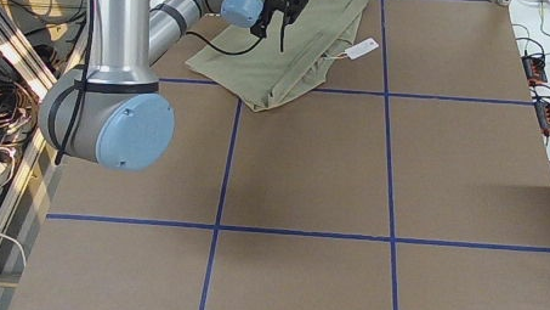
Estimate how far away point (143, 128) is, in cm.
63.4
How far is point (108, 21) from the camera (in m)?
0.614
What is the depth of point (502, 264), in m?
0.975
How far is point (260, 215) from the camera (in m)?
1.033
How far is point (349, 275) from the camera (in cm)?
95.9
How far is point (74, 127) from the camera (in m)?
0.632
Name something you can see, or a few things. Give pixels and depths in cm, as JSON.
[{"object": "white paper hang tag", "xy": [362, 48], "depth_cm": 133.0}]
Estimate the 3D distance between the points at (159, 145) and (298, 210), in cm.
46.3
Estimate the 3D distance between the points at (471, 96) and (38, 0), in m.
2.349
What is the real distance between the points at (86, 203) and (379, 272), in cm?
68.9
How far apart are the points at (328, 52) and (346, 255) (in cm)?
58.3
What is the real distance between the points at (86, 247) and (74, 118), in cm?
49.3
